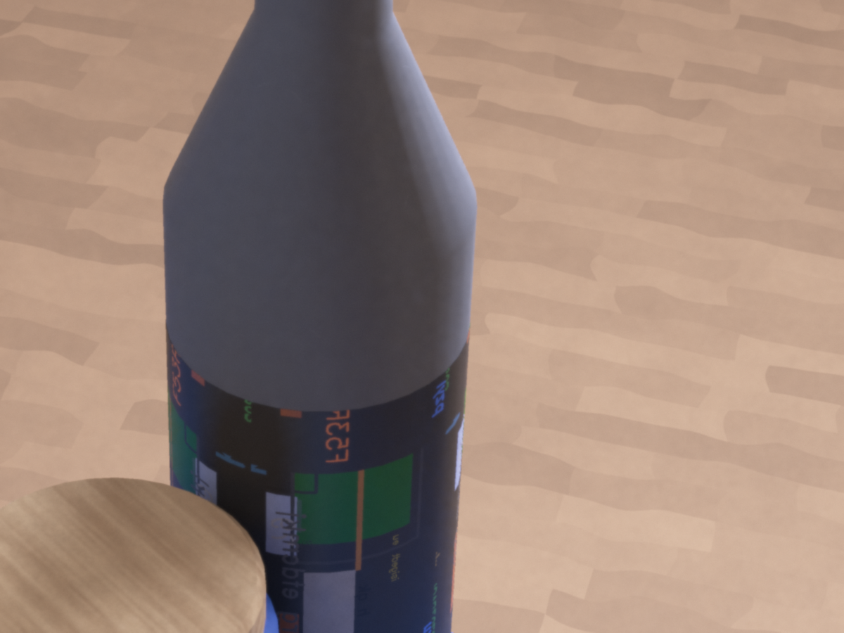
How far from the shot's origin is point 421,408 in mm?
626

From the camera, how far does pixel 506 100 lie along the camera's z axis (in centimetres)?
247.0

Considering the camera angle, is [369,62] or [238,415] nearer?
[369,62]

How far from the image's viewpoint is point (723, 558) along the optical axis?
1962 millimetres

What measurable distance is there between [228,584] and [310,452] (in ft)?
0.125

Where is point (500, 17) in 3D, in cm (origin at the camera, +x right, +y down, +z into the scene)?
(7.9, -30.1, 259.4)

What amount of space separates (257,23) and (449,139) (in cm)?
5.7

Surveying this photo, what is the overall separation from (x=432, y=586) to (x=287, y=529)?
5.2 cm

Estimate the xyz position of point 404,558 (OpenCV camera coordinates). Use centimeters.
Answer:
(-0.5, 6.1, 65.3)

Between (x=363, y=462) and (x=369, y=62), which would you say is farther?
(x=363, y=462)

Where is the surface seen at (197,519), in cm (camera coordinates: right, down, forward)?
(-5.5, 5.0, 62.7)

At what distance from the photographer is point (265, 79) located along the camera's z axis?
22.99 inches

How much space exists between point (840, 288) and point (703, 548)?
373 mm

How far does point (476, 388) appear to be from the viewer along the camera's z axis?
2116 millimetres

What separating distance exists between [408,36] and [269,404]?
196.6 centimetres

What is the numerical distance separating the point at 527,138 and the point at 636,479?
1.614 feet

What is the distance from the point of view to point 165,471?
2.018 m

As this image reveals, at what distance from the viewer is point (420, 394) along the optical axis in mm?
623

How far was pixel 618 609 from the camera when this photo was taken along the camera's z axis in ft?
6.278

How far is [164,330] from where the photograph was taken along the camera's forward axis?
2163mm
